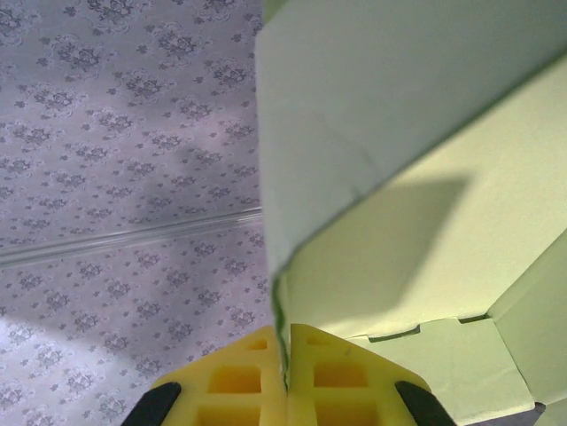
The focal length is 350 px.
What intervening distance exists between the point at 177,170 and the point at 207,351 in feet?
1.195

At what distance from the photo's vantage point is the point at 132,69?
1.606ft

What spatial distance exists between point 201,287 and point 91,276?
253mm

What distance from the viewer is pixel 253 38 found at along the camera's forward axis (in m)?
0.485

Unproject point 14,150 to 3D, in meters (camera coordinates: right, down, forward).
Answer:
(-0.444, -0.103, 0.563)

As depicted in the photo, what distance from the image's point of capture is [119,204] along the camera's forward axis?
0.731m

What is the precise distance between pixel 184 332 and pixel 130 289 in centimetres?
16.1

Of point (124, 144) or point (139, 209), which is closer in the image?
point (124, 144)

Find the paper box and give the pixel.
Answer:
(399, 133)

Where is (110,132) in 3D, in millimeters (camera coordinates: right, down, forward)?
(-291, -134, 572)

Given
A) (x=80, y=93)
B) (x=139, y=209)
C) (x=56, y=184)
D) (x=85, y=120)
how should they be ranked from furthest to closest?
(x=139, y=209)
(x=56, y=184)
(x=85, y=120)
(x=80, y=93)

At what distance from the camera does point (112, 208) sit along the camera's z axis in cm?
73.5

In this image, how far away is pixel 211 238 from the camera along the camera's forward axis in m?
0.820

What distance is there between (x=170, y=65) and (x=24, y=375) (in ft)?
2.136

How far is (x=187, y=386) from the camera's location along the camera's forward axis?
6.4 cm

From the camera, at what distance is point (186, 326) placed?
2.339 feet

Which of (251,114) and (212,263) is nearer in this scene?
(251,114)

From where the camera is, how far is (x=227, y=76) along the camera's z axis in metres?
0.529
